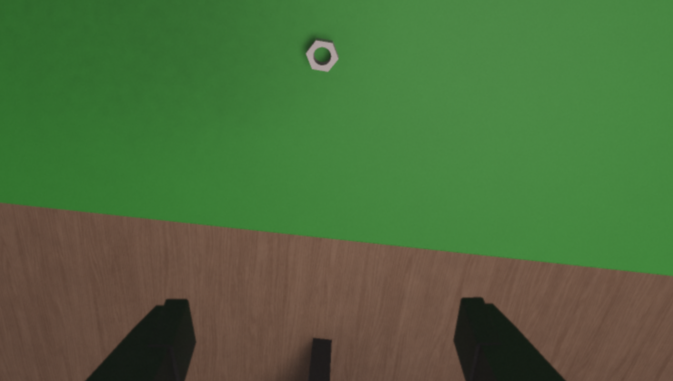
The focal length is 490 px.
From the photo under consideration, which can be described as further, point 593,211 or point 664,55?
point 593,211

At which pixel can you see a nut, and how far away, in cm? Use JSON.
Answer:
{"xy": [316, 62], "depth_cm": 33.7}

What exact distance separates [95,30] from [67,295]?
4.615 ft

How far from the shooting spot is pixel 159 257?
4.671 ft

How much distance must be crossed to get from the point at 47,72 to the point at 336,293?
3.936ft

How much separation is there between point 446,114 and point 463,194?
2.71 inches

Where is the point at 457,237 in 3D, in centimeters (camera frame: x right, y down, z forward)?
(10.0, 4.0, 40.9)

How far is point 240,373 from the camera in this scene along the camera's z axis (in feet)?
5.362

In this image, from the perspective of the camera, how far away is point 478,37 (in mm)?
335

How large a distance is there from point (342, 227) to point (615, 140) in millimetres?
217

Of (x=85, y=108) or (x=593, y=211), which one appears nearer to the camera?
(x=85, y=108)

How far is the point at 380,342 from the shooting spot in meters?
1.553

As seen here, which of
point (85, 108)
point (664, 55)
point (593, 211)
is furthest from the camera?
point (593, 211)

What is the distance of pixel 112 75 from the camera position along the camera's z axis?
13.91 inches

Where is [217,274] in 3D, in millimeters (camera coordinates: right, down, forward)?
(-352, 249, 1446)

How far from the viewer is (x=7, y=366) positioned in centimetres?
165.1

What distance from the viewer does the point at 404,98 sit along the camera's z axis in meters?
0.356

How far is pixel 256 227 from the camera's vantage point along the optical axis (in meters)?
0.410
